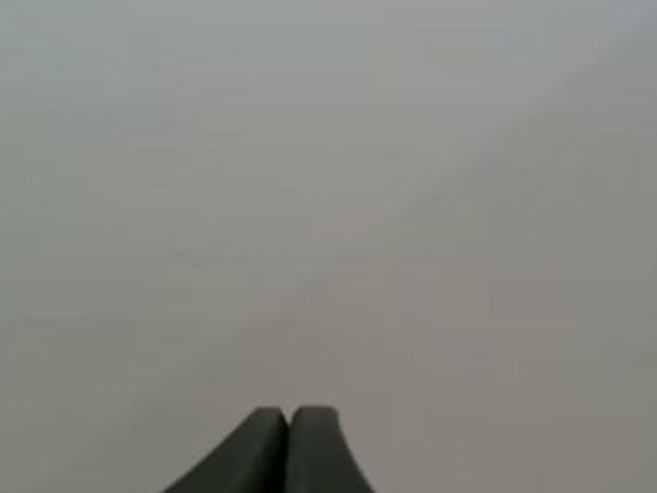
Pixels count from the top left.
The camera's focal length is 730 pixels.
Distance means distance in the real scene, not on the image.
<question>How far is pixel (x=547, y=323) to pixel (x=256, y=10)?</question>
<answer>About 237 millimeters.</answer>
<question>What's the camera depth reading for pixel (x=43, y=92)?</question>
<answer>About 385 millimeters.</answer>
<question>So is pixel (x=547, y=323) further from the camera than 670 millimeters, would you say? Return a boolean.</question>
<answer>False</answer>
